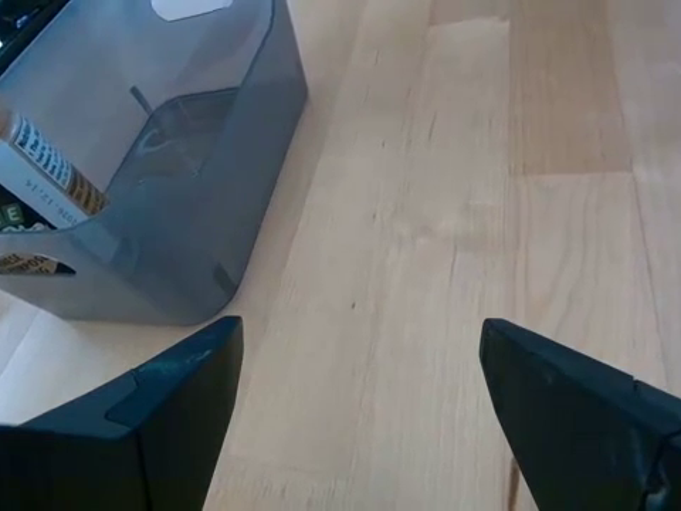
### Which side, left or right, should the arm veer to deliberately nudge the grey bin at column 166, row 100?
Left.

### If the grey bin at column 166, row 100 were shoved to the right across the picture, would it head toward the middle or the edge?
The middle.

